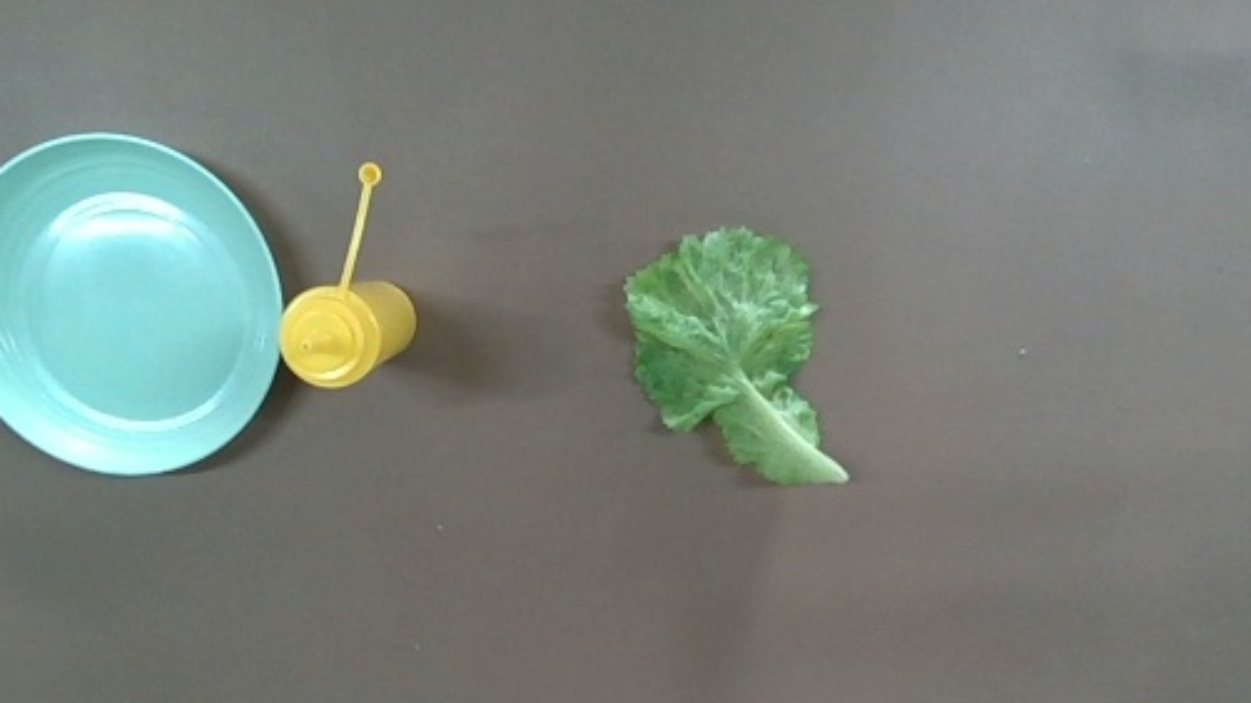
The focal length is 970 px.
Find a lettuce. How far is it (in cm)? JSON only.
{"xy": [718, 310], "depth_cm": 57.6}
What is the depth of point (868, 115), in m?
0.568
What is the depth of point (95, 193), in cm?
56.7
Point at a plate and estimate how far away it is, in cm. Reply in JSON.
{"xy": [110, 272], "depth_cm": 58.0}
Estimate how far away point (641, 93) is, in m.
0.565
